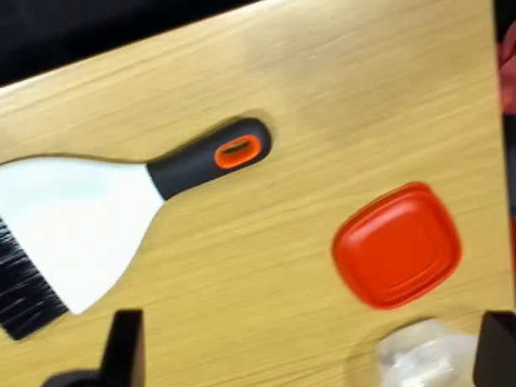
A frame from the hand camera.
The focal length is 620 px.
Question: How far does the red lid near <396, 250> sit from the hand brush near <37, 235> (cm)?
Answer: 32.9 centimetres

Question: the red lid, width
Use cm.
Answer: 11.2 centimetres

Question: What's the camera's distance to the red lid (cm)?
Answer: 58.4 centimetres

